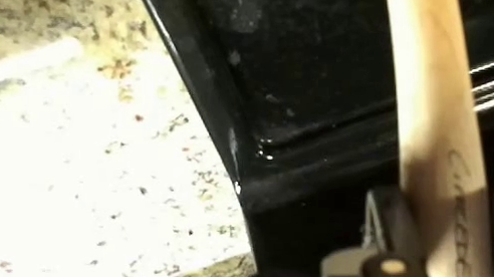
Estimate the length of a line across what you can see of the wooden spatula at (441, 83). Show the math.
Real size ≈ 1.6 cm
Edges: (396, 90), (470, 80)
Apparent size = sqrt((470 - 396)^2 + (90 - 80)^2) = 75 px
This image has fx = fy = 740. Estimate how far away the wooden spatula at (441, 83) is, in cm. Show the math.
Depth = focal length * real size / apparent size = 740 * 1.6 / 75 = 15.8 cm
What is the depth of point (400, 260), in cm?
13.0
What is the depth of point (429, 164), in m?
0.159
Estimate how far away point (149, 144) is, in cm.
42.8
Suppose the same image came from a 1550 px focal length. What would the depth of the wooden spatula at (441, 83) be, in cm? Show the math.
Depth = focal length * real size / apparent size = 1550 * 1.6 / 75 = 33.1 cm
